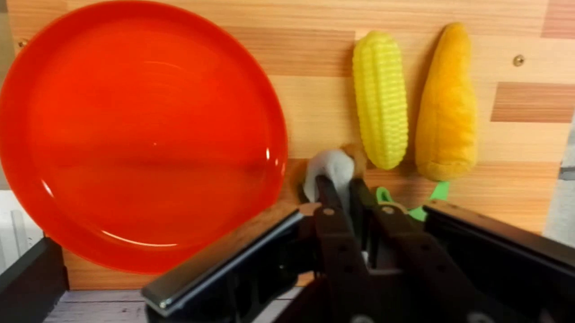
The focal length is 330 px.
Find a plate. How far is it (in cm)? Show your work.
Location: (143, 112)
Endpoints: (18, 201), (254, 58)
Span in pixels = √((254 - 18)² + (201 - 58)²) = 276 px
True span ≈ 18.4 cm
Depth = focal length · true span / span in pixels = 330 · 18.4 / 276 = 22.0 cm
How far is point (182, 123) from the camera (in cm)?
23.4
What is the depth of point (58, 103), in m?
0.22
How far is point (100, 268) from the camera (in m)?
0.26
